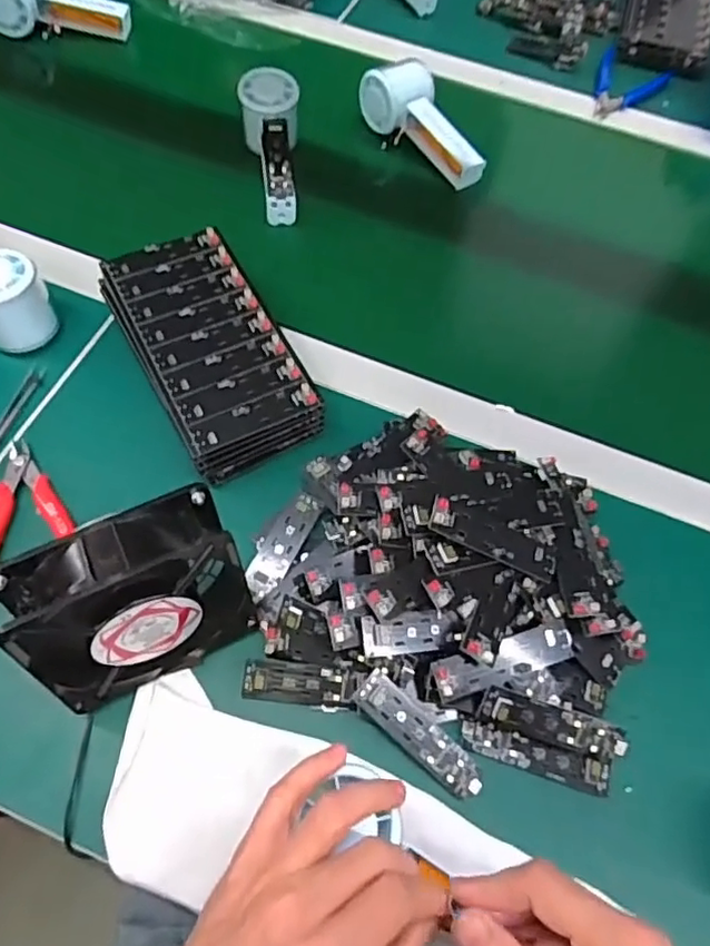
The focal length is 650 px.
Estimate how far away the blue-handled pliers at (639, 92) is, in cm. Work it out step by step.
Opposite edges: (594, 115), (672, 75)
True span across the line of sight ≈ 9.8 cm
Span in pixels = √((672 - 594)² + (115 - 75)²) = 88 px
Distance from the camera = focal length × true span / span in pixels = 650 × 9.8 / 88 = 72.4 cm
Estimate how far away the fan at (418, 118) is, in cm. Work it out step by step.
Opposite edges: (380, 66), (458, 191)
True span across the line of sight ≈ 14.7 cm
Span in pixels = √((458 - 380)² + (191 - 66)²) = 147 px
Distance from the camera = focal length × true span / span in pixels = 650 × 14.7 / 147 = 65.0 cm
